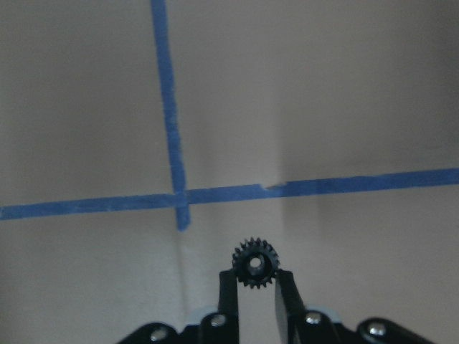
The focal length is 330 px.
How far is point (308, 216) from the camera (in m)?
0.21
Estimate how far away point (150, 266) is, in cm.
23.3
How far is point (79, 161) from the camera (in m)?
0.23
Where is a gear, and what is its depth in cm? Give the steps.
Position in the image: (255, 261)
Edge pixels: (247, 284), (263, 240)
Apparent size = sqrt((263 - 247)**2 + (284 - 240)**2) = 47 px
Real size ~ 2.4 cm
Depth = focal length * real size / apparent size = 330 * 2.4 / 47 = 16.9 cm
